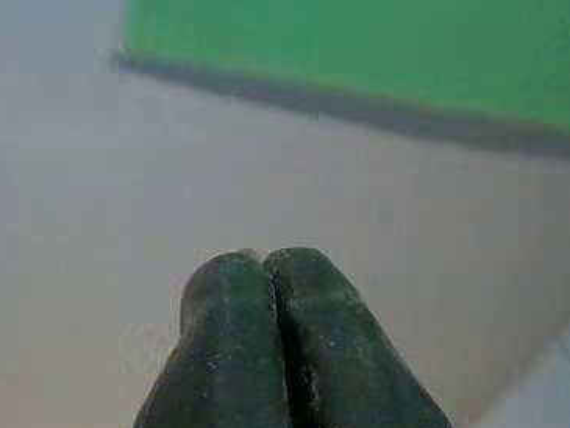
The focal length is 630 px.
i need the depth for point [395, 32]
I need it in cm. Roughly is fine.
45 cm or so.
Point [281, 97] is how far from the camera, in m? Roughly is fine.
It's 0.47 m away.
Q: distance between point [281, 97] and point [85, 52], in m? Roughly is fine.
Somewhere around 0.14 m.
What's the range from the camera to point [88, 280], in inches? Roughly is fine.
Its depth is about 21 in.
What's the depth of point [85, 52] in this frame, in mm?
417 mm or so.
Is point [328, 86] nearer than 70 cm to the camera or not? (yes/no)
yes
